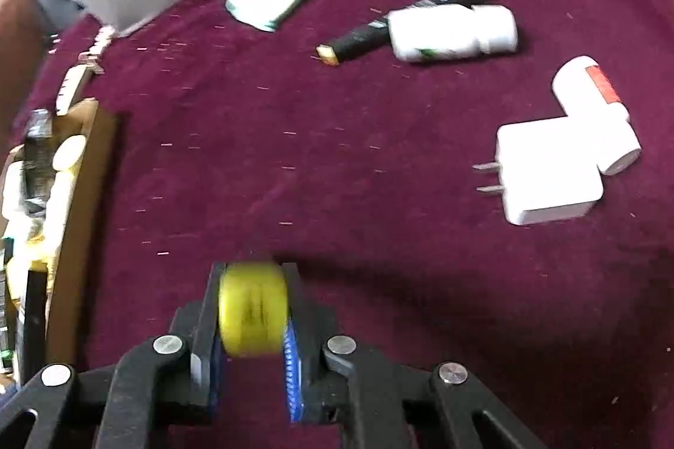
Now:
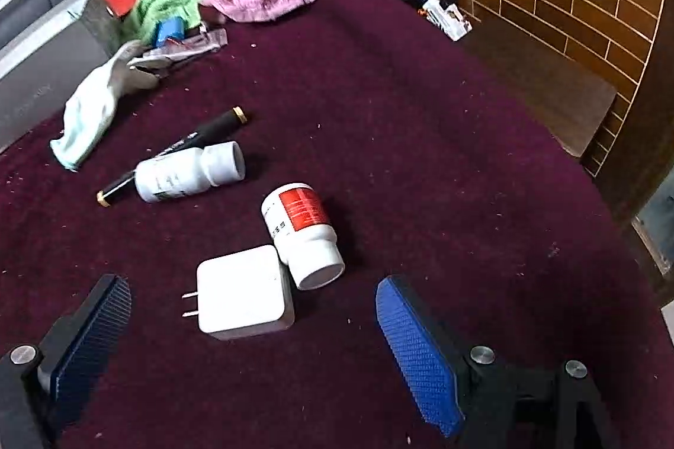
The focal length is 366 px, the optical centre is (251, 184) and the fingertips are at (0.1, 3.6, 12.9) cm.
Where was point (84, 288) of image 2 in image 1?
[302, 160]
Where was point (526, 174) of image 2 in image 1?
out of view
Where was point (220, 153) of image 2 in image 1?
[492, 16]
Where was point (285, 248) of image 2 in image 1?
[589, 123]
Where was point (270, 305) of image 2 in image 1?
[589, 185]
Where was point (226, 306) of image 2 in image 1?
[544, 180]
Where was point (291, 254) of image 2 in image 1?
[597, 130]
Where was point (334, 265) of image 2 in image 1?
[636, 151]
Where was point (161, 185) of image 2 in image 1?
[425, 41]
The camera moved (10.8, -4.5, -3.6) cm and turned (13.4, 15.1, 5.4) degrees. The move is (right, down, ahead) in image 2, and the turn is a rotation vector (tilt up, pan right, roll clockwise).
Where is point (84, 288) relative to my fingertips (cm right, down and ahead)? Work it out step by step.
Same point in image 1: (302, 160)
Lens distortion: too large to triangulate
Depth by eye ≈ 26.2 cm
Right of the camera ≈ -13.3 cm
Down from the camera ≈ 8.3 cm
Offset = (right, down, depth) - fingertips = (-13.3, 8.3, 26.2) - (0.1, 3.6, 12.9) = (-13.4, 4.7, 13.3) cm
Between the fingers? no
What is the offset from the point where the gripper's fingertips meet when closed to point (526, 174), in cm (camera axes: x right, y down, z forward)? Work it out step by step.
Same point in image 1: out of view, so can't triangulate
Depth by eye ≈ 18.0 cm
Right of the camera ≈ 17.2 cm
Down from the camera ≈ -0.6 cm
Offset = (right, down, depth) - fingertips = (17.2, -0.6, 18.0) - (0.1, 3.6, 12.9) = (17.1, -4.2, 5.1) cm
Between the fingers? no
